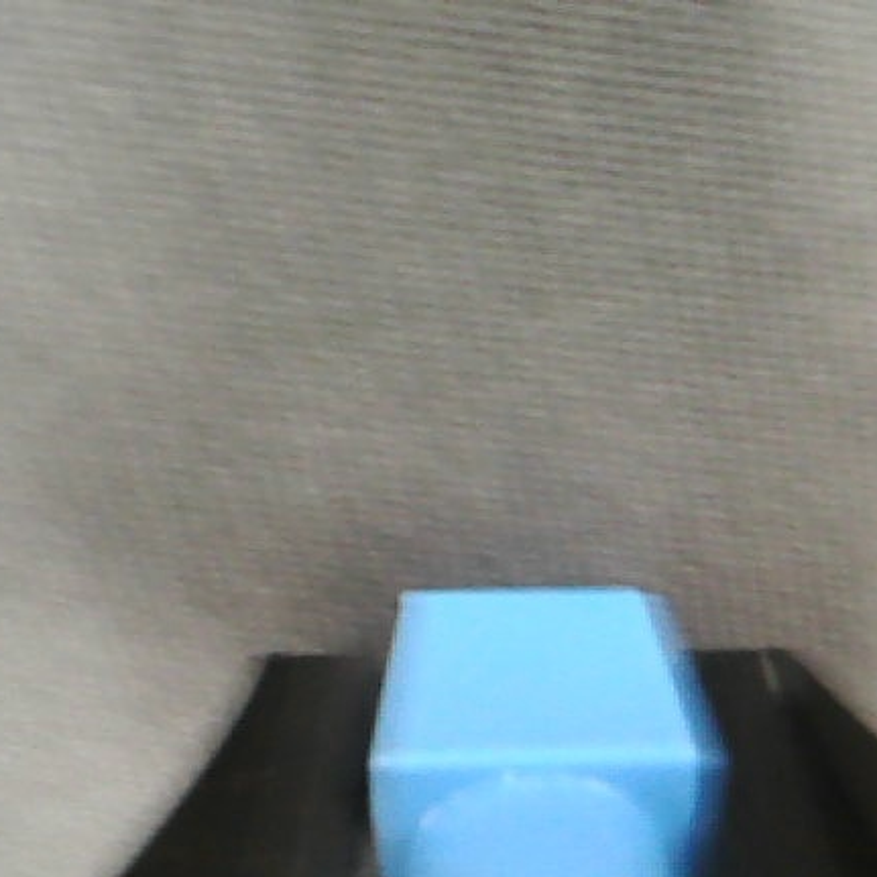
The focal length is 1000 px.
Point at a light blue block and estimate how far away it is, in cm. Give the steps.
Position in the image: (550, 762)
Edges: (370, 771), (718, 784)
Size in pixels = √((718 - 370)² + (784 - 771)²) = 348 px
True size ≈ 2.9 cm
Distance from the camera = focal length × true size / size in pixels = 1000 × 2.9 / 348 = 8.3 cm
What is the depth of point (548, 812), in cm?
8.0
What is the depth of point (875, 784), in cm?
8.3
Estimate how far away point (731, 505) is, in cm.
11.9
